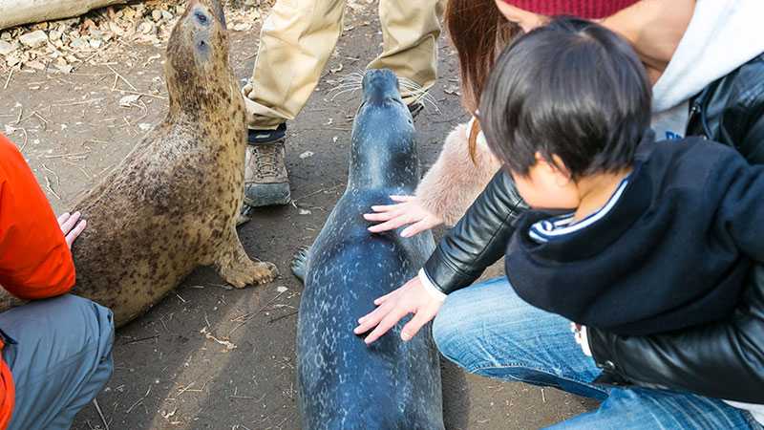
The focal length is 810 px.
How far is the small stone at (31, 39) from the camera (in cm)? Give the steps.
Opposite edges: (20, 43), (47, 35)
Actual size ≈ 20.6 cm
Apparent size = √((47 − 20)² + (43 − 35)²) = 28 px
Depth = focal length × actual size ÷ apparent size = 810 × 20.6 ÷ 28 = 595.9 cm
